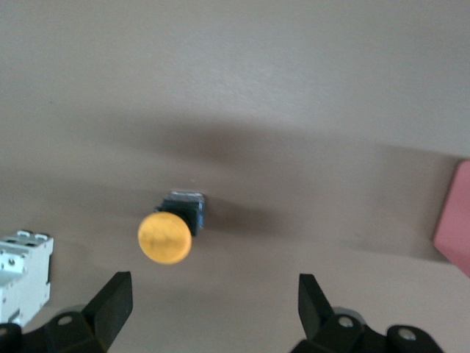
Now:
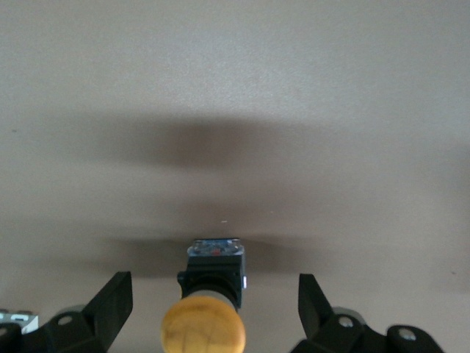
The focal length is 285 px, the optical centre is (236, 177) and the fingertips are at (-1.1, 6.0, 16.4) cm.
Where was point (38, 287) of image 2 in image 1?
[55, 217]
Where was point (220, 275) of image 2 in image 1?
[183, 209]
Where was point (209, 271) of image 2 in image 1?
[175, 207]
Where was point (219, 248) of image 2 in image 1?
[186, 197]
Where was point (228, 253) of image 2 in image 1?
[191, 201]
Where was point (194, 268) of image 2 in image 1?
[166, 205]
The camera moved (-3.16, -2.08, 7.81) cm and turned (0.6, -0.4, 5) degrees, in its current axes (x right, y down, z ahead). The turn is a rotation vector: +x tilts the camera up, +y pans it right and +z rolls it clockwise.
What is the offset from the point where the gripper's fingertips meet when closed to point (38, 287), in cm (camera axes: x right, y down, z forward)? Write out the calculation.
In image 1: (55, 217)
Lens distortion: small
Corrected for the turn = (55, 217) rotated by (-0.6, 0.4, -5) degrees = (62, 235)
Shift in y = 235 - 287 = -52 px
Pixels from centre = 235 - 177 = 58 px
Depth = (focal length * move down - pixels from centre * move ahead) / shift = (285 * (-2.08) - 58 * 7.81) / (-52) = (-592.8 - 452.98) / (-52) = -1045.78 / (-52) = 20.1 cm
Right of the camera ≈ -14.1 cm
Down from the camera ≈ 7.9 cm
From the fingertips = (right, down, depth) - fingertips = (-14.1, 7.9, 20.1) - (-1.1, 6.0, 16.4) = (-13.0, 1.9, 3.7) cm
Is that point where the fingertips would close? no
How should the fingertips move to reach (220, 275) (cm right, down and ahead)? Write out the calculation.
In image 1: (183, 209)
Lens distortion: small
Corrected for the turn = (183, 209) rotated by (-0.6, 0.4, -5) degrees = (188, 216)
Shift in y = 216 - 275 = -59 px
Pixels from centre = 216 - 177 = 39 px
Depth = (focal length * move down - pixels from centre * move ahead) / shift = (285 * (-2.08) - 39 * 7.81) / (-59) = (-592.8 - 304.59) / (-59) = -897.39 / (-59) = 15.2 cm
Right of the camera = (x - centre x) * depth / focal length = (220 - 236) * 15.2 / 285 = -0.9 cm
Down from the camera = (y - centre y) * depth / focal length = (275 - 177) * 15.2 / 285 = 5.2 cm
From the fingertips = (right, down, depth) - fingertips = (-0.9, 5.2, 15.2) - (-1.1, 6.0, 16.4) = (0.2, -0.8, -1.2) cm
Is that point where the fingertips would close? yes
